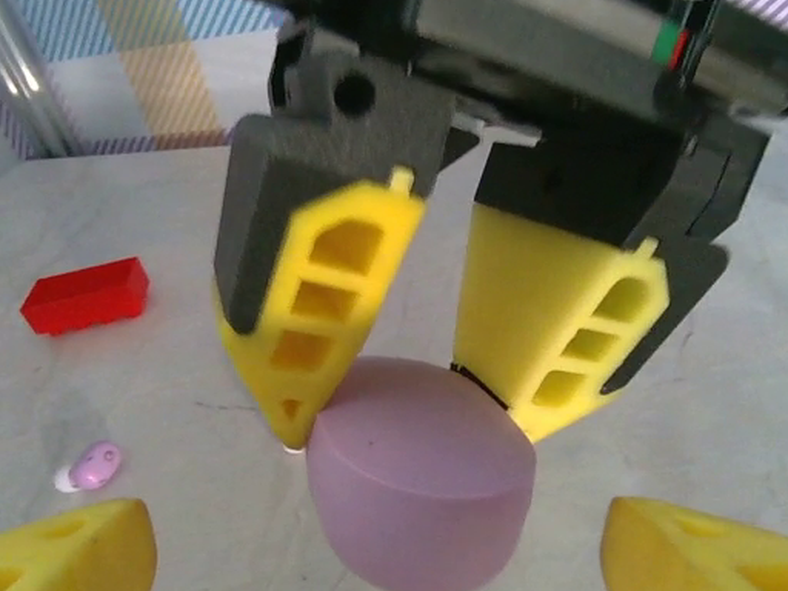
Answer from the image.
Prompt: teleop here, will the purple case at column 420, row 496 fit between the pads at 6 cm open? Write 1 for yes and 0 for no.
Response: 1

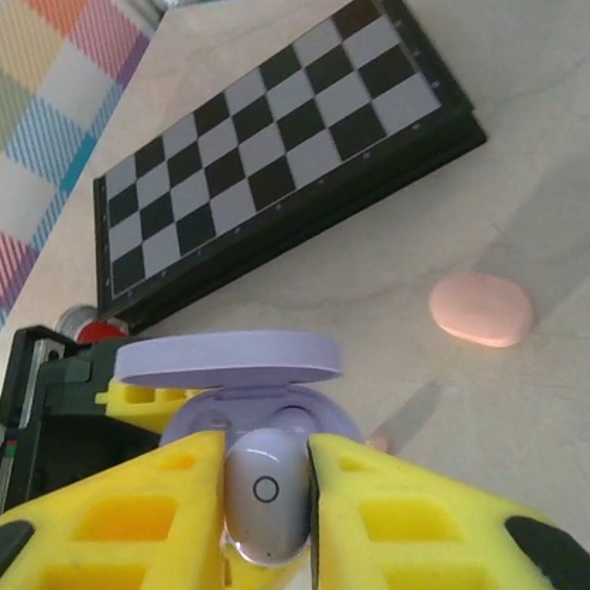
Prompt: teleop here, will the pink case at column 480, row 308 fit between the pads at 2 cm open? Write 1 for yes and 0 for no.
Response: 0

